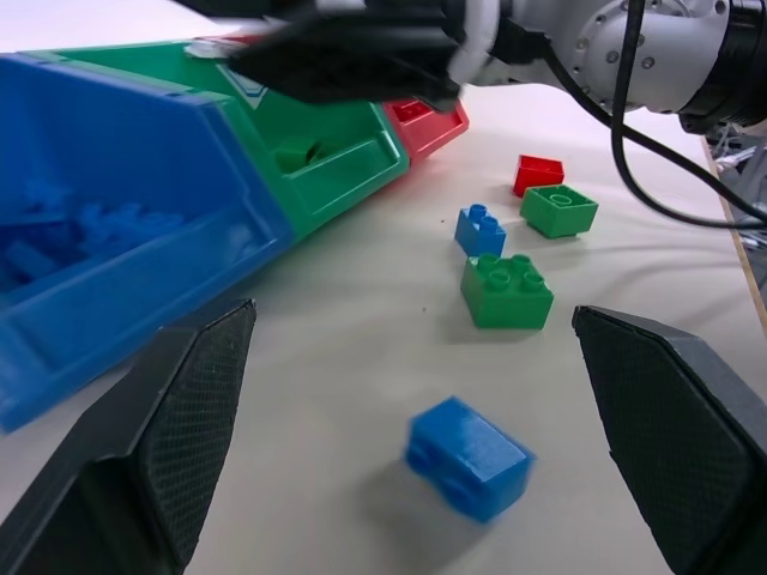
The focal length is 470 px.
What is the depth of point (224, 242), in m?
0.180
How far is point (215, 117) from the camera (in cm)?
19.1
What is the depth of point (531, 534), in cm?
13.5
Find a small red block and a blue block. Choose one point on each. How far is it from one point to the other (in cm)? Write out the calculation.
Small red block: pixel (539, 174), depth ~ 33.3 cm
Blue block: pixel (469, 458), depth ~ 13.7 cm
Offset in the image plane ~ 15.7 cm
Depth offset = 33.3 - 13.7 = 19.6 cm
Straight-line distance = sqrt(offset in the image plane**2 + depth offset**2) = sqrt(15.7**2 + 19.6**2) = 25.1 cm
